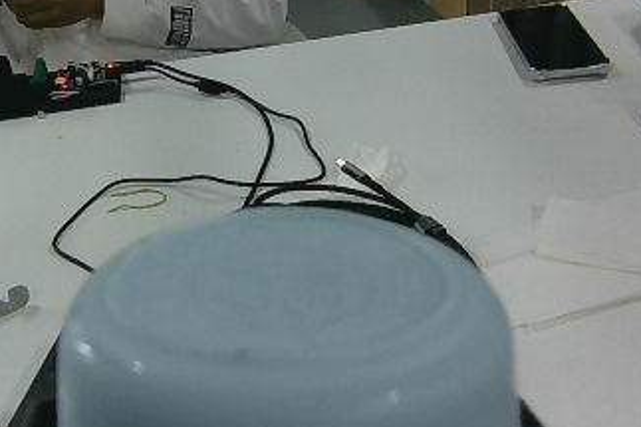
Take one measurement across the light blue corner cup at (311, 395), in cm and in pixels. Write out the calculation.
True size ≈ 5.3 cm
Edge pixels: (58, 395), (514, 395)
Size in pixels = 514 - 58 = 456 px
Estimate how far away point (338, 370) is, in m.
0.096
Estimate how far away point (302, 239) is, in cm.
12.2
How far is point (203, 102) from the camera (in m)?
1.006
